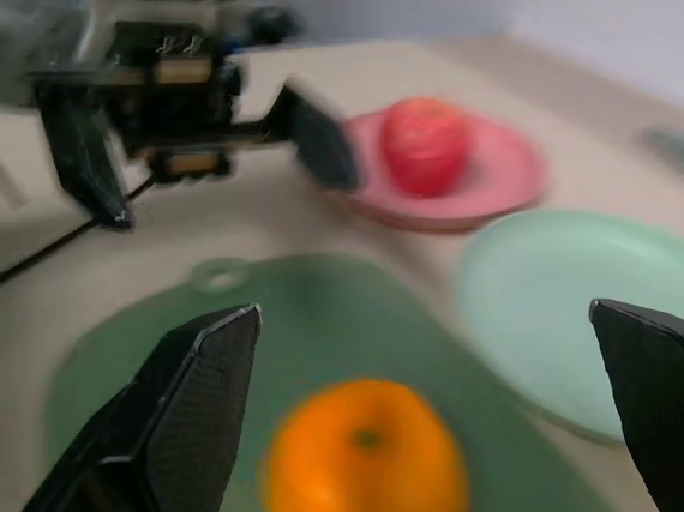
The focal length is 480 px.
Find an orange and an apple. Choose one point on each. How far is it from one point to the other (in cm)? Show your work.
Orange: pixel (366, 475), depth: about 16.0 cm
Apple: pixel (425, 144), depth: about 36.3 cm
Difference in the image plane: about 17.8 cm
Depth difference = 36.3 - 16.0 = 20.3 cm
Distance = sqrt(difference in the image plane^2 + depth difference^2) = sqrt(17.8^2 + 20.3^2) = 27.0 cm
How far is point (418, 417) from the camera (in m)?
0.178
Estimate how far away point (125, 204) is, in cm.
14.3
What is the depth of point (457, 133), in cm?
37.2
